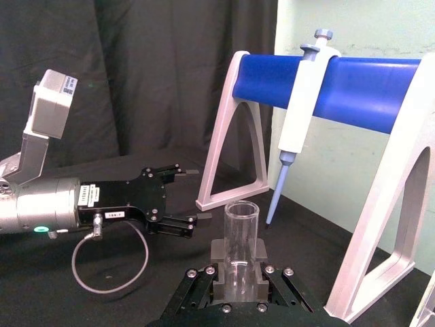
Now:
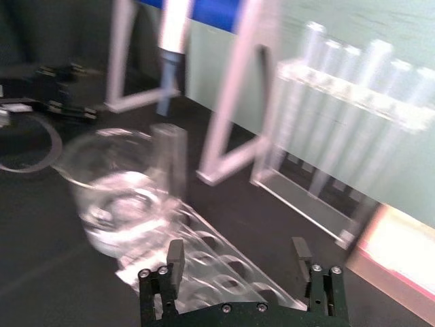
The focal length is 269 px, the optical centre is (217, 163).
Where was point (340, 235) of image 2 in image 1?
out of view
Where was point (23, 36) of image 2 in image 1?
[122, 132]
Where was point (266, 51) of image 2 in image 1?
[427, 154]
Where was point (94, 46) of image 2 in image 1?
[180, 138]
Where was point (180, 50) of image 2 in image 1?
[300, 151]
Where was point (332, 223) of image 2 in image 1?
out of view
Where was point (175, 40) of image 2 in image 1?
[297, 140]
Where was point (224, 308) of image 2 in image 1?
on the gripper
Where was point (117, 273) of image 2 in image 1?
out of view
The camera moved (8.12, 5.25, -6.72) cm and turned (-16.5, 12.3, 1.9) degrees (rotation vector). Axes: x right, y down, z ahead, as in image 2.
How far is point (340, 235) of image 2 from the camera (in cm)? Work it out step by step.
Match in image 1: out of view, so can't triangulate
Depth ~ 35.2 cm
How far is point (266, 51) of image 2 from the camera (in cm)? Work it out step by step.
Match in image 1: (427, 154)
Lens distortion: small
With the camera's turn undone = (427, 154) rotated by (16.5, -12.3, -1.9) degrees = (353, 74)
Disparity in x = 353 - 266 = 87 px
Pixels from centre = 353 - 217 = 136 px
Depth = (focal length * move right - pixels from centre * move ahead) / disparity = (269 * 8.12 - 136 * (-6.72)) / 87 = (2184.28 - (-913.92)) / 87 = 3098.2 / 87 = 35.6 cm
